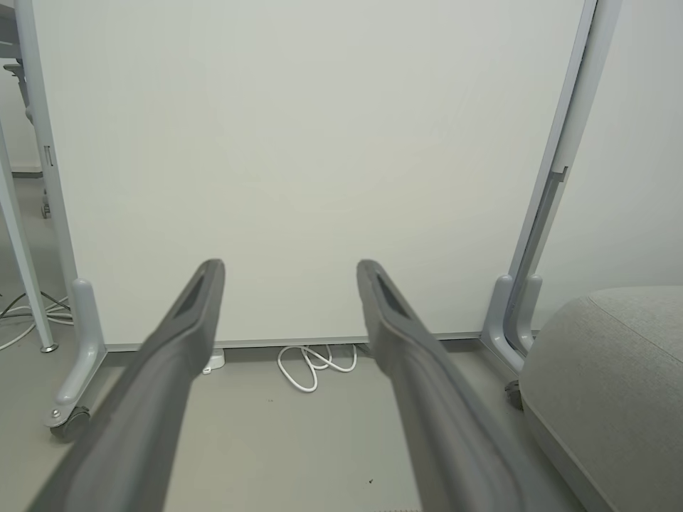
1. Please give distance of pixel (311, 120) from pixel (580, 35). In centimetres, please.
53.8 centimetres.
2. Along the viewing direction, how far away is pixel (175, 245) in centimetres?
67.4 centimetres.
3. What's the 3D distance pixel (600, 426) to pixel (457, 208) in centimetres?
44.2 centimetres.
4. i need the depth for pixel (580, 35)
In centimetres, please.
67.8 centimetres.
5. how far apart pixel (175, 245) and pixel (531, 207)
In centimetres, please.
77.5 centimetres.
